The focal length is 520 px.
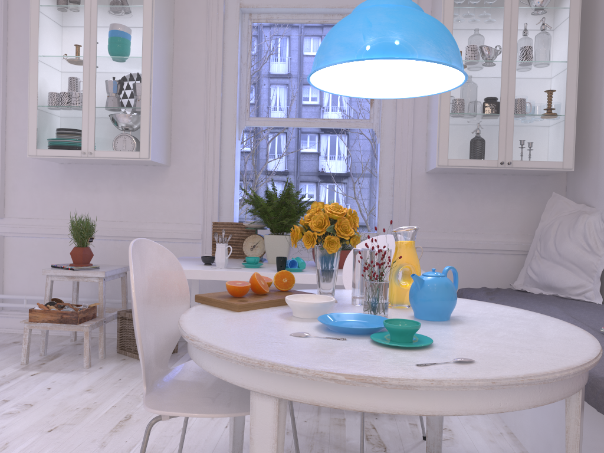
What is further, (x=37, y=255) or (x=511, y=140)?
(x=37, y=255)

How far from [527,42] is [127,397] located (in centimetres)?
301

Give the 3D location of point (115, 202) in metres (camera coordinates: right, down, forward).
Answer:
(-1.34, -0.17, 3.76)

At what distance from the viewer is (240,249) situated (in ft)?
11.1

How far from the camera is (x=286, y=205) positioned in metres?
3.11

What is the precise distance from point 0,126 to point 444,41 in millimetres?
3346

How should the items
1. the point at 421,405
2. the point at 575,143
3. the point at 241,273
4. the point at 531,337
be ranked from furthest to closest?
the point at 575,143 → the point at 241,273 → the point at 531,337 → the point at 421,405

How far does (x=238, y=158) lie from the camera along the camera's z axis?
12.5 feet

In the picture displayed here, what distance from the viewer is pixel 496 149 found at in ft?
10.4

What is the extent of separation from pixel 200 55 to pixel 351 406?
10.5ft

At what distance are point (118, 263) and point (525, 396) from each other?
3259 millimetres

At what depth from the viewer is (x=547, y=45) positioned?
10.3 feet

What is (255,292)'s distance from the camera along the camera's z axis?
5.66 feet

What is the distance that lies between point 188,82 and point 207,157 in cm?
55

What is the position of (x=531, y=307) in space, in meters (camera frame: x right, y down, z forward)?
(1.18, 0.42, 2.70)

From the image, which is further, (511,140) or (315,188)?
(315,188)

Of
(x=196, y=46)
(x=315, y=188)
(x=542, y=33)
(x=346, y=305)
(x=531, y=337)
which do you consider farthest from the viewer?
(x=315, y=188)

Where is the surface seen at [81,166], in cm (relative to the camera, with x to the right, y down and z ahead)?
(-159, -43, 377)

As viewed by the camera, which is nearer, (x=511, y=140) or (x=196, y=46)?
(x=511, y=140)

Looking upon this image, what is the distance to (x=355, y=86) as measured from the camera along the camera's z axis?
7.02 ft

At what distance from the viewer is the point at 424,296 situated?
4.90 ft

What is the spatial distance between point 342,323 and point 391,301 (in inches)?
13.2

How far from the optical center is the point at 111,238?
148 inches
